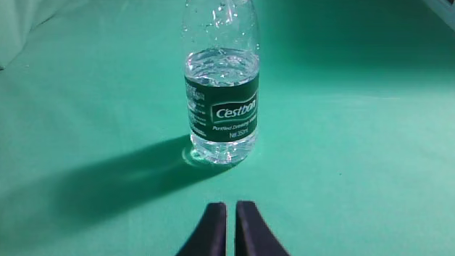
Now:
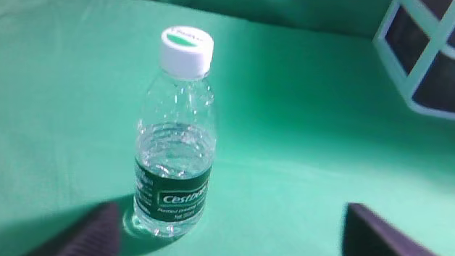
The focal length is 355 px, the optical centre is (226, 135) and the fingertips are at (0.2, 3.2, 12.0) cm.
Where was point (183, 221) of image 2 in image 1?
[238, 142]
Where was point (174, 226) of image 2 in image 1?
[230, 148]
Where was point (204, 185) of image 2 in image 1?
[254, 98]
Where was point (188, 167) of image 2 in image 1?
[235, 75]
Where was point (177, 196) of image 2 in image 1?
[229, 109]
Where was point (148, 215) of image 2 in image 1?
[205, 138]
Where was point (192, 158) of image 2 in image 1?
[238, 67]
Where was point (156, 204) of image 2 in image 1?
[210, 122]
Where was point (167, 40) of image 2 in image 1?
out of view
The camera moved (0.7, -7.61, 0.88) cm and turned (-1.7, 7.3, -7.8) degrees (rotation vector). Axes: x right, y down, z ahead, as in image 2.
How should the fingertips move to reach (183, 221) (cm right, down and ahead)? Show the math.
In image 1: (238, 142)
Lens distortion: small
Corrected for the turn = (238, 142) rotated by (1.7, -7.3, 7.8) degrees = (192, 130)
Parallax in y = 130 - 221 = -91 px
Pixels from centre = 130 - 135 = -5 px
Depth = (focal length * move down - pixels from centre * move ahead) / parallax = (355 * (-7.61) - (-5) * 0.88) / (-91) = (-2701.55 - (-4.4)) / (-91) = -2697.15 / (-91) = 29.6 cm
Right of the camera = (x - centre x) * depth / focal length = (183 - 226) * 29.6 / 355 = -3.6 cm
Down from the camera = (y - centre y) * depth / focal length = (221 - 135) * 29.6 / 355 = 7.2 cm
From the fingertips = (right, down, depth) - fingertips = (-3.6, 7.2, 29.6) - (0.2, 3.2, 12.0) = (-3.8, 4.0, 17.6) cm
Between the fingers? no
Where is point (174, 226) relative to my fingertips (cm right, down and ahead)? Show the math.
In image 1: (230, 148)
Lens distortion: small
Corrected for the turn = (230, 148) rotated by (1.7, -7.3, 7.8) degrees = (184, 135)
Parallax in y = 135 - 226 = -91 px
Pixels from centre = 135 - 135 = 0 px
Depth = (focal length * move down - pixels from centre * move ahead) / parallax = (355 * (-7.61) - 0 * 0.88) / (-91) = (-2701.55 - 0) / (-91) = -2701.55 / (-91) = 29.7 cm
Right of the camera = (x - centre x) * depth / focal length = (174 - 226) * 29.7 / 355 = -4.4 cm
Down from the camera = (y - centre y) * depth / focal length = (226 - 135) * 29.7 / 355 = 7.6 cm
From the fingertips = (right, down, depth) - fingertips = (-4.4, 7.6, 29.7) - (0.2, 3.2, 12.0) = (-4.6, 4.4, 17.7) cm
Between the fingers? no
